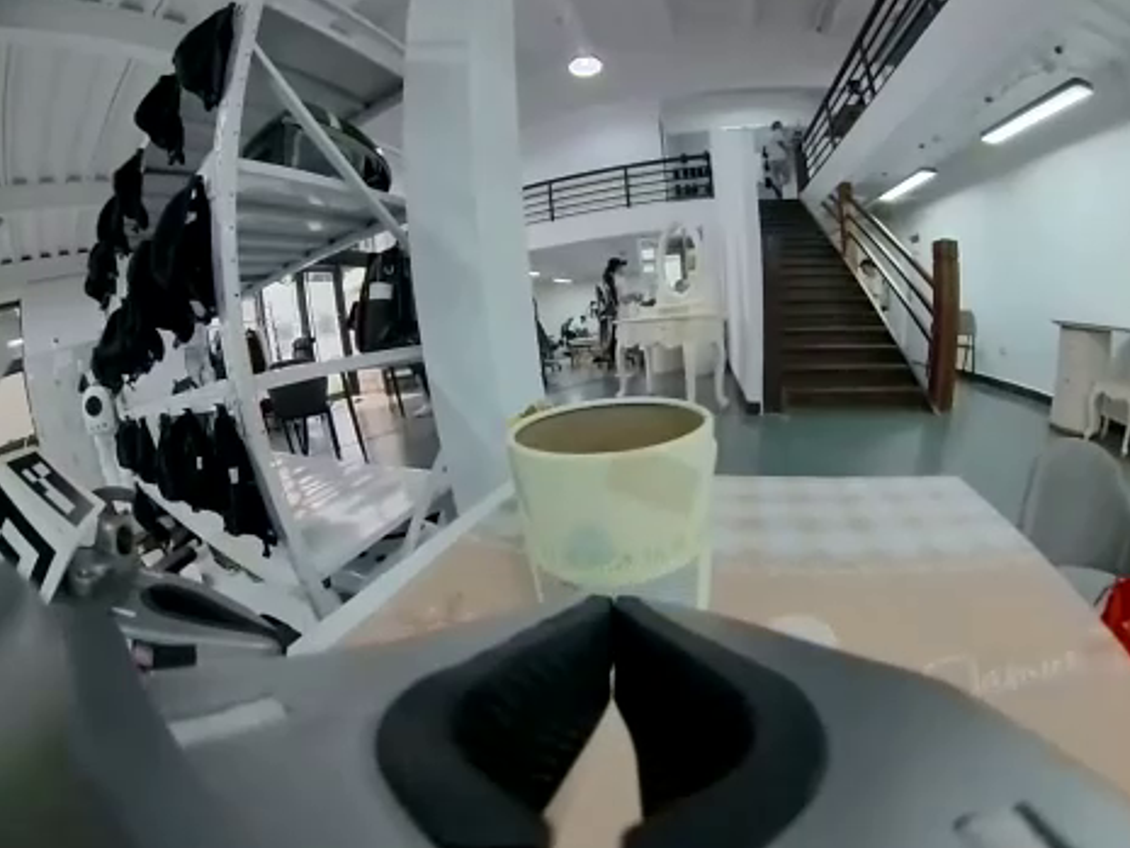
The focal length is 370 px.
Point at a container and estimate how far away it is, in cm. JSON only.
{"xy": [616, 487], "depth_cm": 23.7}
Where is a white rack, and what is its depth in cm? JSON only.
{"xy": [339, 506], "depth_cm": 92.4}
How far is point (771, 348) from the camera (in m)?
2.511
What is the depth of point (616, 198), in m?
5.427
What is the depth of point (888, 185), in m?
3.456
